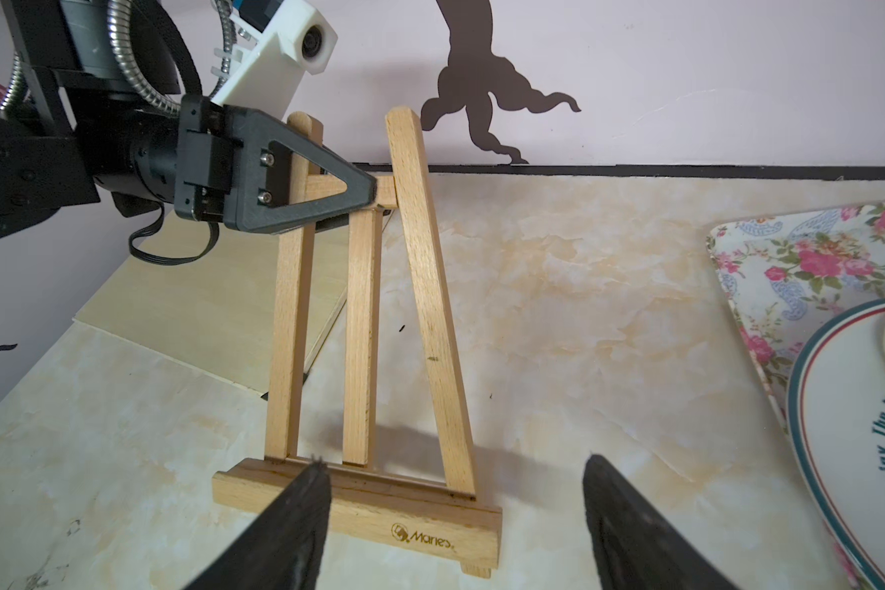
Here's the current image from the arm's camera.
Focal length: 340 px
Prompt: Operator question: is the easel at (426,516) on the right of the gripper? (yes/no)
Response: no

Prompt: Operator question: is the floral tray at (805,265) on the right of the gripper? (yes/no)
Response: yes

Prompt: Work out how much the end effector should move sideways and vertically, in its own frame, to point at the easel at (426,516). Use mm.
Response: left by 18 millimetres; down by 104 millimetres

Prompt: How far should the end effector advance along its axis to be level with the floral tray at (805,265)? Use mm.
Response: roughly 188 millimetres

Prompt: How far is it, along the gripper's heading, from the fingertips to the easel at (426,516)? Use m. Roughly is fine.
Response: roughly 0.05 metres

